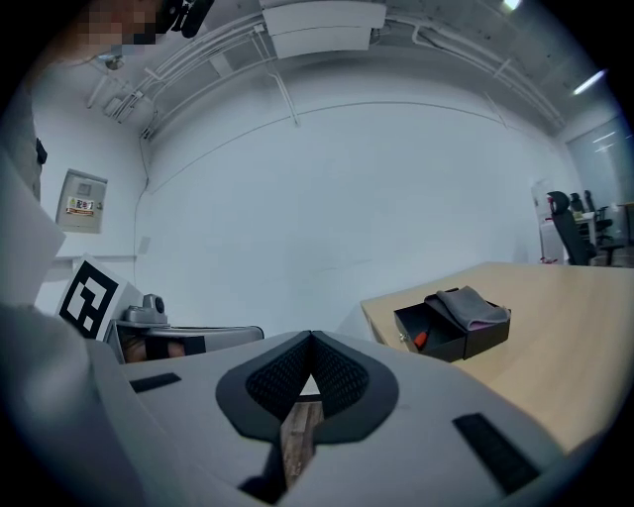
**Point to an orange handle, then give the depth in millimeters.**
column 421, row 341, 306 millimetres

